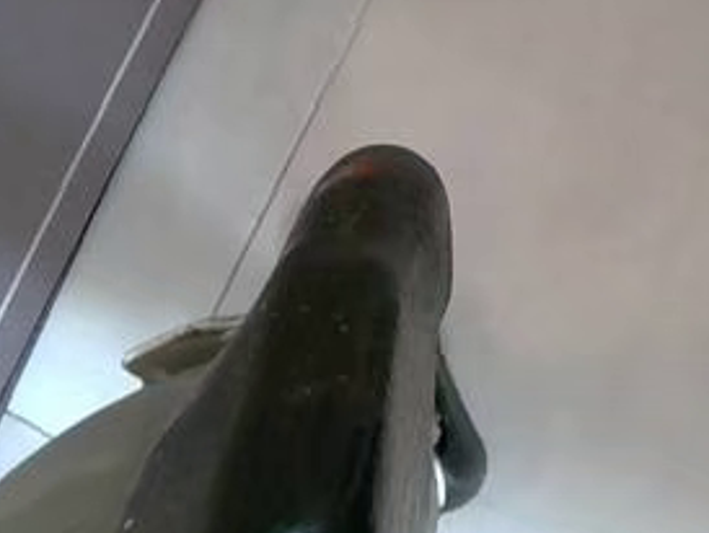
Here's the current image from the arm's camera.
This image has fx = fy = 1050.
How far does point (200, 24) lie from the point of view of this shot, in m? about 0.678m
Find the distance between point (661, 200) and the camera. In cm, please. about 62.5cm
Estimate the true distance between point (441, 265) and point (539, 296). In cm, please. about 55.5cm
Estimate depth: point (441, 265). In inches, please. about 3.9in
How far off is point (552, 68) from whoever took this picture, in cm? about 63.5cm
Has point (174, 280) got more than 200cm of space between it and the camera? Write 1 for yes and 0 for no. 0
